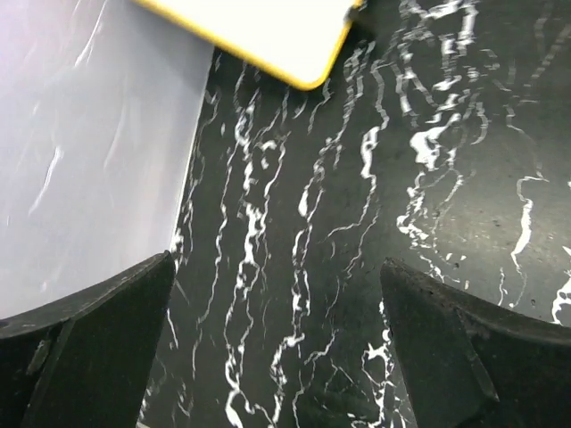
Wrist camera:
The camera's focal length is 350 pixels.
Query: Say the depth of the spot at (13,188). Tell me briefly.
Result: 11 inches, roughly.
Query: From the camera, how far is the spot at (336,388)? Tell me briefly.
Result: The camera is 13 inches from the spot at (336,388).
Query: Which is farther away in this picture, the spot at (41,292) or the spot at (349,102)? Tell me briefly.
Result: The spot at (349,102) is further.
